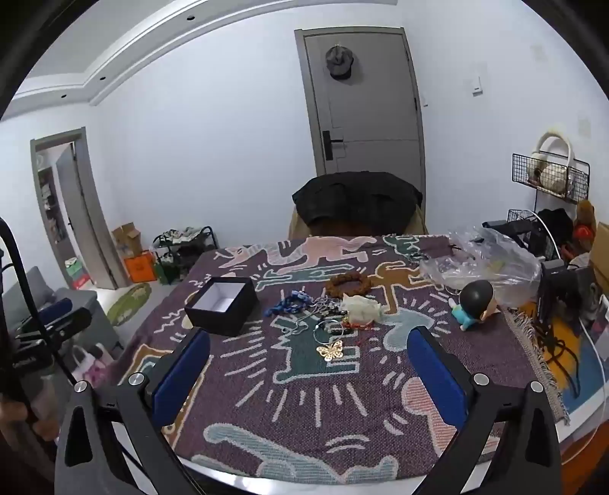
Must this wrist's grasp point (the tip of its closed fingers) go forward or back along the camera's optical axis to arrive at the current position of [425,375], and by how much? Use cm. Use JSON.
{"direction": "back", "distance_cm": 4.1}

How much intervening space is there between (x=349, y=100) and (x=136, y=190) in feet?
7.261

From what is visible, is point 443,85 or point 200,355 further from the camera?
point 443,85

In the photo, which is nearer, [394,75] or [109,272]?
[394,75]

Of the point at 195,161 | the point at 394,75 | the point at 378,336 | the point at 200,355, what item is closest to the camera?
the point at 200,355

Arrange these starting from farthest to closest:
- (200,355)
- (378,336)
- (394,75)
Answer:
1. (394,75)
2. (378,336)
3. (200,355)

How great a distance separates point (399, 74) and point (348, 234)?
149.6 centimetres

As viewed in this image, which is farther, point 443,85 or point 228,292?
point 443,85

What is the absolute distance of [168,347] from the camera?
15.24 inches

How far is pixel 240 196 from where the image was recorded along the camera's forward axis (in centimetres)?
189.6

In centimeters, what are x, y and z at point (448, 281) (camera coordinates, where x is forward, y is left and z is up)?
(38.1, -26.1, -3.6)

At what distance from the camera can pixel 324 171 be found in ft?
5.714

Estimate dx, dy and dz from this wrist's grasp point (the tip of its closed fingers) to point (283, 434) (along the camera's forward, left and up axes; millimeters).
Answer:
(105, 32, -178)

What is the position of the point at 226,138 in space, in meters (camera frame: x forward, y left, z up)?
(1.652, 0.670, 1.013)

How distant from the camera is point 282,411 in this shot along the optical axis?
26.5 cm

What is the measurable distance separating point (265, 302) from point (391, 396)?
31.9 centimetres

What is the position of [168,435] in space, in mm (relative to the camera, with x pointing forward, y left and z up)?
(220, 199, -247)

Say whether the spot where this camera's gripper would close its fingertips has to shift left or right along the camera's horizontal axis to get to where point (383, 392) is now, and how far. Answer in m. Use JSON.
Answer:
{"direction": "right", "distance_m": 0.098}

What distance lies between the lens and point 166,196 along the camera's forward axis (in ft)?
6.301

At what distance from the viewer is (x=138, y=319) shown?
1.679 meters

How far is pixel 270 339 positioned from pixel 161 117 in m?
2.260

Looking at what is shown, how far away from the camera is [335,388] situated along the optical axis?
0.947 feet

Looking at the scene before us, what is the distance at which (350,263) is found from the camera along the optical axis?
584mm

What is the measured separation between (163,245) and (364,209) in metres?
1.906

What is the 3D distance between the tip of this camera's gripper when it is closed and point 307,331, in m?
0.281

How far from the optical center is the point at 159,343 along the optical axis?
39.5 centimetres

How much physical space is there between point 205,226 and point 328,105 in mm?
1518
